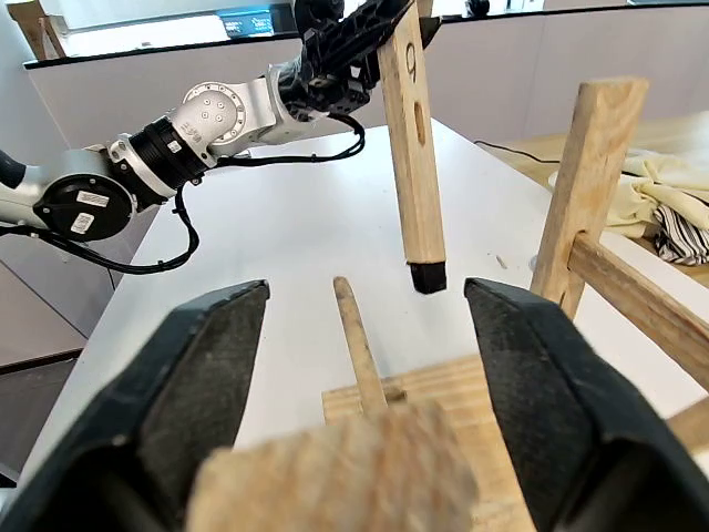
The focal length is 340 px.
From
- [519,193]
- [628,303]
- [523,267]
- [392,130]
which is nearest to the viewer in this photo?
[628,303]

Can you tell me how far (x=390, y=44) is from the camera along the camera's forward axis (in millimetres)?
221

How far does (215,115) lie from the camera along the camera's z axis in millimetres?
306

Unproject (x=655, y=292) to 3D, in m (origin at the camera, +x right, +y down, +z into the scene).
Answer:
(0.123, 0.007, 0.141)

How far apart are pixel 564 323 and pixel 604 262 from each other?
0.128 metres

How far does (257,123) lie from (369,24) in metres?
0.140

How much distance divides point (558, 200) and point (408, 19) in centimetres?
15.0

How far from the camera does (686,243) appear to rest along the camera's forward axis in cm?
42.3

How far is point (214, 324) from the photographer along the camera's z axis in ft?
0.228

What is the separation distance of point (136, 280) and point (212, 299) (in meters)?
0.507

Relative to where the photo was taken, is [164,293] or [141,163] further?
[164,293]

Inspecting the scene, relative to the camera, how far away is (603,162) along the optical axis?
0.536ft

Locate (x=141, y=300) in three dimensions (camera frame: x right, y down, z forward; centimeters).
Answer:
(-29.8, 3.3, 45.5)

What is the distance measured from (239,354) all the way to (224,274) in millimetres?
437

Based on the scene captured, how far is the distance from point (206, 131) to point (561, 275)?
0.309 meters

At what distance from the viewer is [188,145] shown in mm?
304

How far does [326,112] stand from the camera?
293mm

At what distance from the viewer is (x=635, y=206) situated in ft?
1.480

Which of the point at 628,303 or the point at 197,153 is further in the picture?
the point at 197,153

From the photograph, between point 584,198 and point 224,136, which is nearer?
point 584,198

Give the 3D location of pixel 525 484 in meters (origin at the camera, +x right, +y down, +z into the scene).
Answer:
(0.034, 0.043, 0.069)

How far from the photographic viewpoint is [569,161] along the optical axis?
0.169m

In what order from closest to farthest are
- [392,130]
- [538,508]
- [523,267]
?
1. [538,508]
2. [392,130]
3. [523,267]
